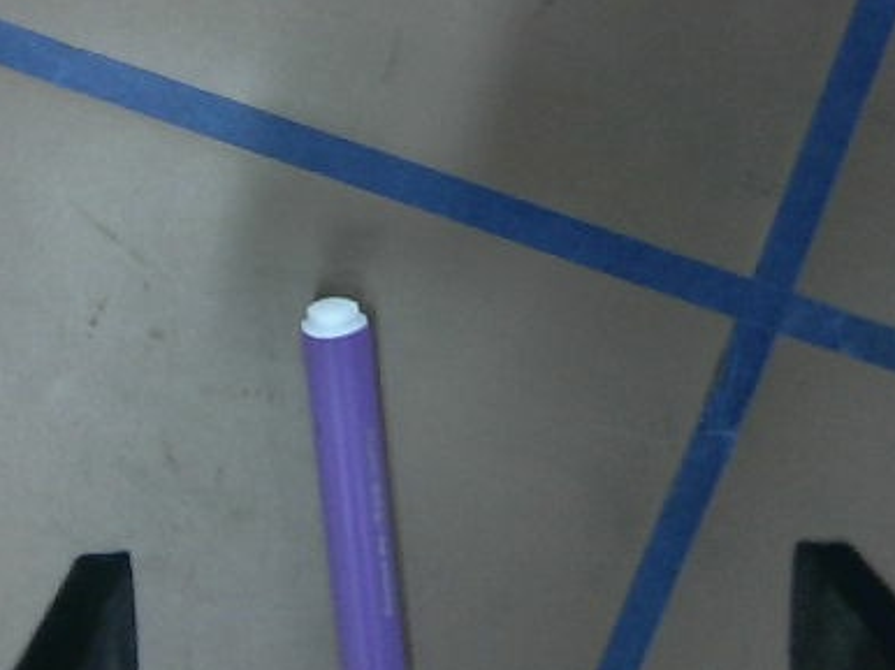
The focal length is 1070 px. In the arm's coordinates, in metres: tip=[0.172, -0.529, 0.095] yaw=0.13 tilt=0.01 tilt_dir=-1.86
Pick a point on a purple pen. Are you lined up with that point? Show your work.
Purple pen: at (337, 332)
Spot straight below the gripper: (430, 377)
Offset right in the image ≈ -0.021 m
Offset up in the image ≈ 0.015 m
Image right, in the arm's axes = (cos(yaw), sin(yaw)) = (cos(0.13), sin(0.13)) = (0.992, 0.130)
Image up, in the arm's axes = (-sin(yaw), cos(yaw)) = (-0.130, 0.992)
Move = offset right × image right + offset up × image up = -0.021 × (0.992, 0.130) + 0.015 × (-0.130, 0.992) = (-0.023, 0.012) m
New position = tip + move = (0.172, -0.529) + (-0.023, 0.012) = (0.149, -0.517) m
Length of the move = √((-0.023)² + 0.012²) = 0.026 m
Lined up (within 0.02 m)? 0.026 ≥ 0.02, so no
